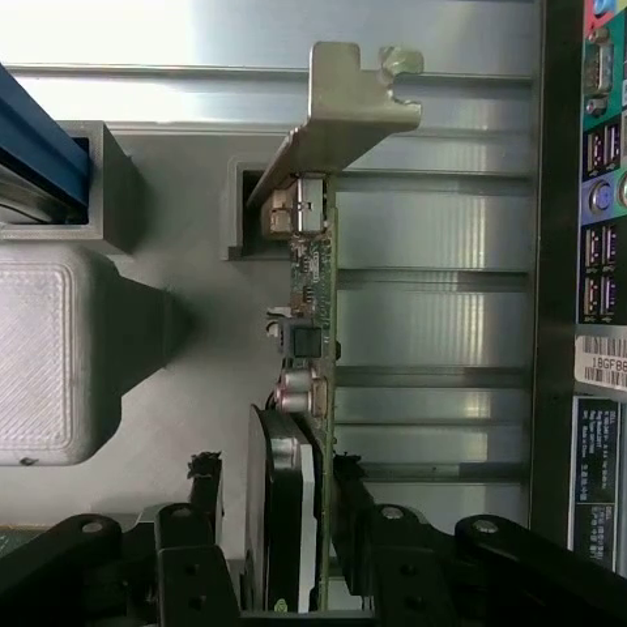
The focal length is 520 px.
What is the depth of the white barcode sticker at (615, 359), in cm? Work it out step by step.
True size: about 1.8 cm
Edges: (614, 389), (617, 337)
Size in pixels = sqrt((617 - 614)^2 + (389 - 337)^2) = 52 px
Distance from the camera = focal length * true size / size in pixels = 520 * 1.8 / 52 = 18.0 cm
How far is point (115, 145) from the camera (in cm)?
17.4
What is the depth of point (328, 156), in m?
0.106
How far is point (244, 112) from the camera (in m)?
0.206
